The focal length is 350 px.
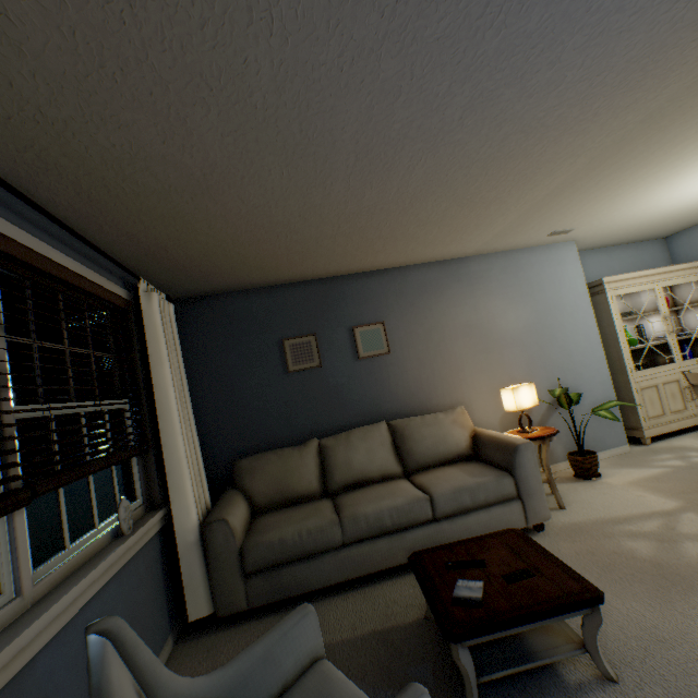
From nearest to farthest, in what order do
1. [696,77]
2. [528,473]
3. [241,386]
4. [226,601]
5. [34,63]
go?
1. [34,63]
2. [696,77]
3. [226,601]
4. [528,473]
5. [241,386]

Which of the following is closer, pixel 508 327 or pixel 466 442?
pixel 466 442

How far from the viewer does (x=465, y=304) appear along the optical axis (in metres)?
3.85

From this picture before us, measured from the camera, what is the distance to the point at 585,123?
1869mm

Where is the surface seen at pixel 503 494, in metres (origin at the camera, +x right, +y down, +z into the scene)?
(1.15, 1.08, 2.60)

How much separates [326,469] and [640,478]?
2.89 metres

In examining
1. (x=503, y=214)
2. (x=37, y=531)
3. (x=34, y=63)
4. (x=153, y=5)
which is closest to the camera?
(x=153, y=5)

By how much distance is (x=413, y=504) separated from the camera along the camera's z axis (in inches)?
98.0

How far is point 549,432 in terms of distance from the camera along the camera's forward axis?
3.02 m

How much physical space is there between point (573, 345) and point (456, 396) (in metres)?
1.54

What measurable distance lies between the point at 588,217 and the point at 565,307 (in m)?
1.02

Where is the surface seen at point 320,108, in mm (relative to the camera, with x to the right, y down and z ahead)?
(-117, -970, 1408)

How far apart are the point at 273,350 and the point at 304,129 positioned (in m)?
2.28

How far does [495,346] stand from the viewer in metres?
3.85

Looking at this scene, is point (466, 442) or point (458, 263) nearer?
point (466, 442)

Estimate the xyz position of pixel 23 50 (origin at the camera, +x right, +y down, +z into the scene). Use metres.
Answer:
(-0.92, -0.85, 0.99)

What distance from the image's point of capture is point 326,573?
92.5 inches

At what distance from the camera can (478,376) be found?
378cm

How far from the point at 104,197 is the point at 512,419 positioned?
3.91m

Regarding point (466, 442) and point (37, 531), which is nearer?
point (466, 442)

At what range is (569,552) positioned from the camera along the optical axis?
7.63 feet

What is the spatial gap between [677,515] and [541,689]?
1.90 metres

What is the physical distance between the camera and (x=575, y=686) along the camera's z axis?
1433 mm
